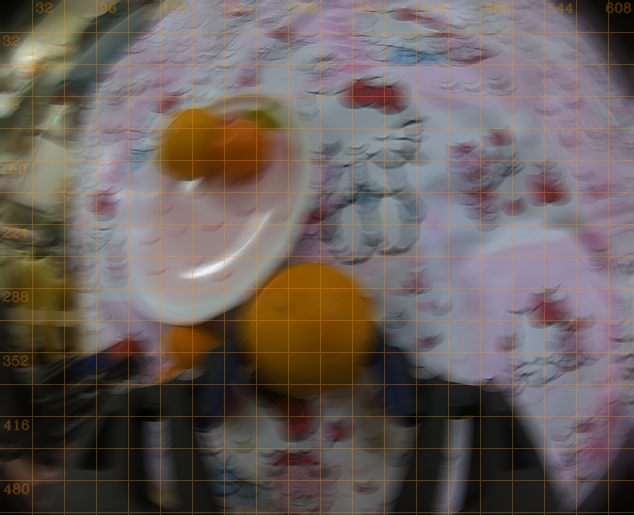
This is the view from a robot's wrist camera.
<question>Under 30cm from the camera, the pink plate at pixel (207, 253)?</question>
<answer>Yes.</answer>
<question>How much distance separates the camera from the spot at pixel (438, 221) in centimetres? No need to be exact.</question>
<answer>The camera is 12cm from the spot at pixel (438, 221).</answer>
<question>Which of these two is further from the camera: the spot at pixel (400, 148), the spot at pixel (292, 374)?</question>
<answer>The spot at pixel (400, 148) is the more distant one.</answer>
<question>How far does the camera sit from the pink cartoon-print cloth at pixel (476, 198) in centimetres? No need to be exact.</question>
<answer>Its depth is about 11cm.</answer>
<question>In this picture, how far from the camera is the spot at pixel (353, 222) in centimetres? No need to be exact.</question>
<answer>The spot at pixel (353, 222) sits about 14cm away.</answer>
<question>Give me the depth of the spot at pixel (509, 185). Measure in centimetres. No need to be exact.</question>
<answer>Roughly 11cm from the viewpoint.</answer>
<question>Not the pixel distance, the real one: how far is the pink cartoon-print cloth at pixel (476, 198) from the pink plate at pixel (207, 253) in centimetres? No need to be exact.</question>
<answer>Looks like 19cm.</answer>
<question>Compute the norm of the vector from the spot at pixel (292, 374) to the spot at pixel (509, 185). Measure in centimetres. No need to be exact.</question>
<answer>Looks like 16cm.</answer>
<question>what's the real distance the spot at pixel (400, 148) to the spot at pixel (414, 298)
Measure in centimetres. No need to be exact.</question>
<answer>Roughly 9cm.</answer>
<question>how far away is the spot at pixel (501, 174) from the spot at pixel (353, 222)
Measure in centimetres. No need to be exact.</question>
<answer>Around 10cm, point to point.</answer>
